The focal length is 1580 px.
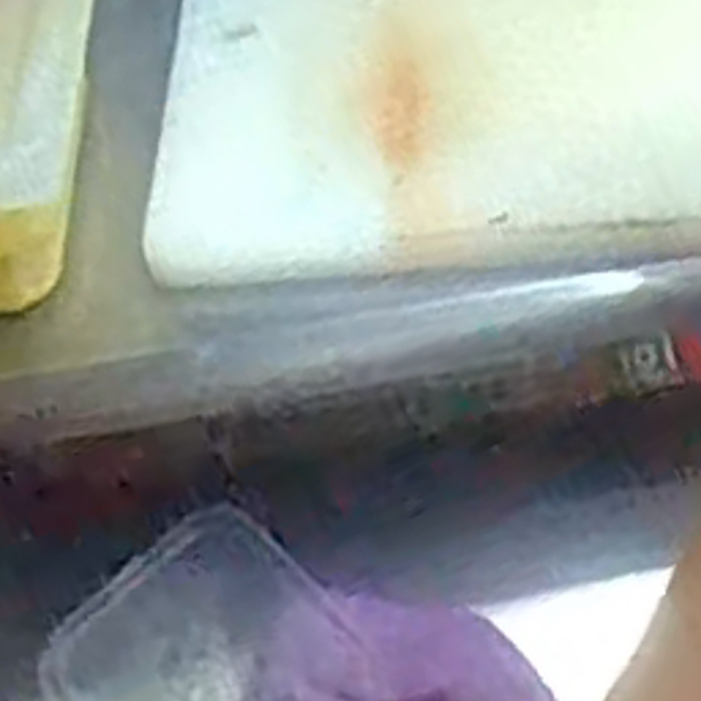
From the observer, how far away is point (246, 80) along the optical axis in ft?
2.40

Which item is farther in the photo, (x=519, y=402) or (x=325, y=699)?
(x=519, y=402)

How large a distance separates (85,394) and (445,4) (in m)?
0.28

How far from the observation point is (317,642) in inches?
26.32

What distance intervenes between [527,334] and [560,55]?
0.18 m

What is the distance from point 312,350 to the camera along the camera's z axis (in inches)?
25.52

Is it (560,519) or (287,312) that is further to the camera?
(560,519)

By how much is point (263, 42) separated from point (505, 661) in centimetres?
30.7

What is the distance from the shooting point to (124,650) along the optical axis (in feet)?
2.25

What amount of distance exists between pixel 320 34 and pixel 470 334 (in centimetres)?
19.1

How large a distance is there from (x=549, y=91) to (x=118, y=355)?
253mm

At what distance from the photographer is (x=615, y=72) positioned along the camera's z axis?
767mm

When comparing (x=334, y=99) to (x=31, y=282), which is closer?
(x=31, y=282)

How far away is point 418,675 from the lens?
2.122 feet

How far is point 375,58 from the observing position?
75.1 centimetres

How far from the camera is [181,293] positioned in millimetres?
665

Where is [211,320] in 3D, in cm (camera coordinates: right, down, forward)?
(-5.6, -1.3, 65.3)

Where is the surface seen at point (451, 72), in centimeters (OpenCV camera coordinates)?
(4.8, -13.3, 74.9)

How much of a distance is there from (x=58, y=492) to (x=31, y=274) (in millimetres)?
129

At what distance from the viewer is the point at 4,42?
0.64 meters

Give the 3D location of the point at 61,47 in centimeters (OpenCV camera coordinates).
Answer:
(-11.9, -12.5, 65.7)
